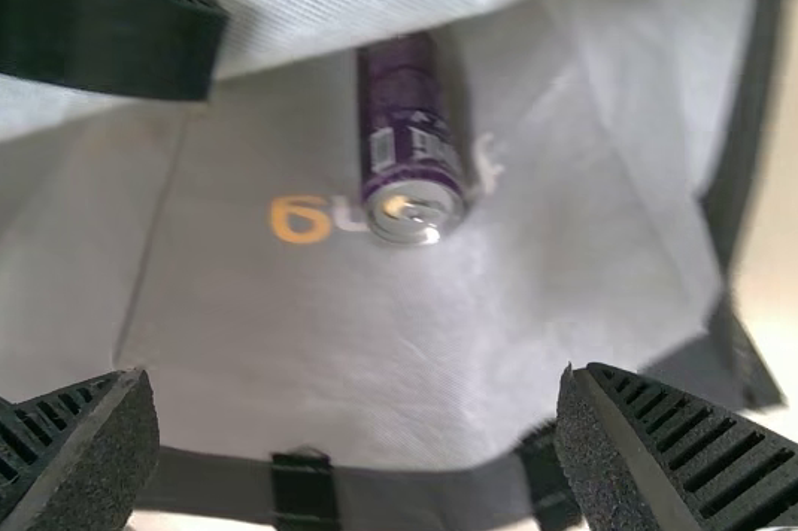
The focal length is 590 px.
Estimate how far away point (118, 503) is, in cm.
9.8
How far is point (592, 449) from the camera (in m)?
0.098
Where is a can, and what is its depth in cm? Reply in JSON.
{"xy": [413, 197], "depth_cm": 32.2}
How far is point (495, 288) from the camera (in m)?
0.304
